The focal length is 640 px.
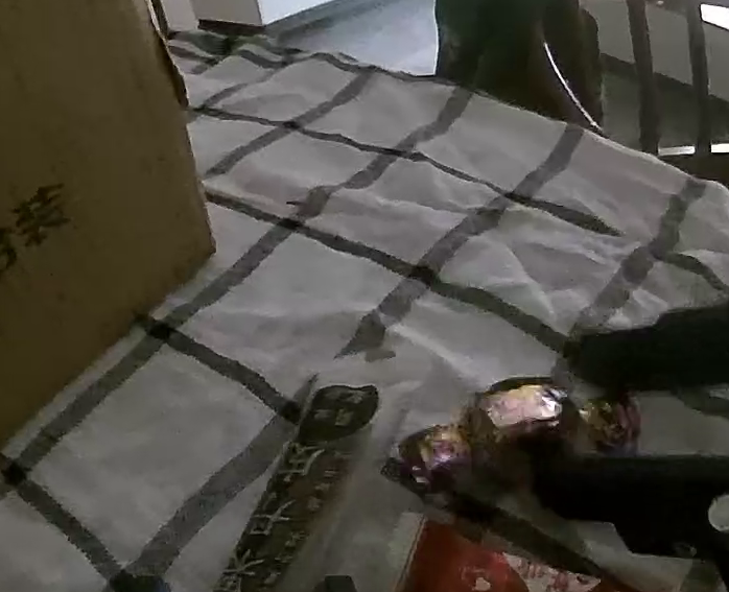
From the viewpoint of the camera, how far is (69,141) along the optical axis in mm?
140

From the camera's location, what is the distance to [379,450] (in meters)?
0.14

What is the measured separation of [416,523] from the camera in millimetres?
131

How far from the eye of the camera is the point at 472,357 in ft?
0.55

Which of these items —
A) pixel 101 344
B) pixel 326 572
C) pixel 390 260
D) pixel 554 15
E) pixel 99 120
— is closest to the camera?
pixel 326 572

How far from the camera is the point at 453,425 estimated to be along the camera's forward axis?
14.6 cm

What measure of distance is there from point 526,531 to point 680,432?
50 mm

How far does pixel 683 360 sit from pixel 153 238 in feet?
0.46

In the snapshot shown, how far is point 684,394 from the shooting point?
151mm

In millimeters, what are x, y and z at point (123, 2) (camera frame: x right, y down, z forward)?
(-53, -74, 137)

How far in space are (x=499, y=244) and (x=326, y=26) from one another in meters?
2.42

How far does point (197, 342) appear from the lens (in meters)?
0.18

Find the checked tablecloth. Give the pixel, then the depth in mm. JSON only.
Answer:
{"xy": [460, 225], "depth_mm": 207}

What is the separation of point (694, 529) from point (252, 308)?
0.13m

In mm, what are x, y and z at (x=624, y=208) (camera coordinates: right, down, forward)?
(90, -33, 211)

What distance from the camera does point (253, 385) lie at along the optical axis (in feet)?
0.54

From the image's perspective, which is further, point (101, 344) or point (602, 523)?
point (101, 344)

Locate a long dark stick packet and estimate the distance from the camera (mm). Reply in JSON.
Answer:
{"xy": [292, 496], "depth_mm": 131}

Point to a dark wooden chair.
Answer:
[721,57]

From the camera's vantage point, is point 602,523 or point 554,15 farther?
point 554,15
